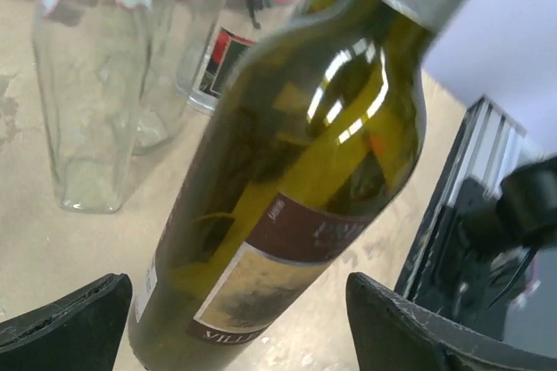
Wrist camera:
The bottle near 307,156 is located 2.3 inches from the end effector's fingertips.
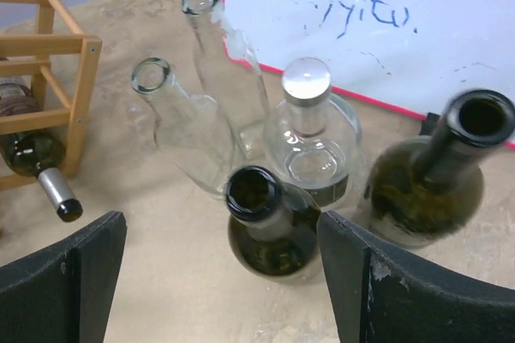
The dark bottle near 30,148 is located 15.8 inches from the end effector's fingertips.
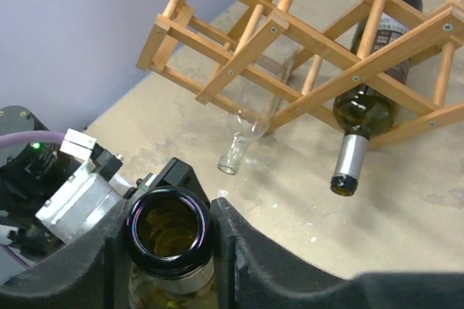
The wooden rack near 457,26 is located 11.9 inches from the end effector's fingertips.
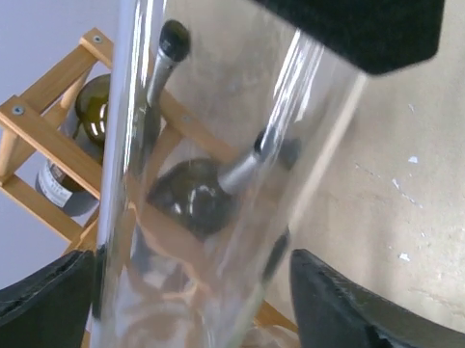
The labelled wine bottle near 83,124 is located 8.8 inches from the end effector's fingertips.
